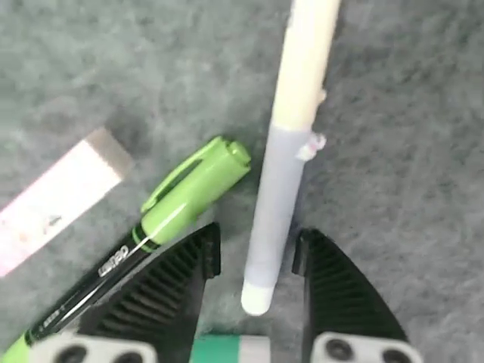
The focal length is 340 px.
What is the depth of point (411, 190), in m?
0.116
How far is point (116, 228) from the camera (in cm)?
12.4
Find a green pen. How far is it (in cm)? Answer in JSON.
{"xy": [209, 173], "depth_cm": 10.5}
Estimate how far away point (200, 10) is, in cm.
9.6
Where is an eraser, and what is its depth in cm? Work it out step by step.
Location: (98, 162)
Edge pixels: (35, 181), (70, 222)
Apparent size = √((70 - 35)² + (222 - 181)²) = 54 px
Physical size ≈ 1.6 cm
Depth = focal length · physical size / apparent size = 340 · 1.6 / 54 = 10.1 cm
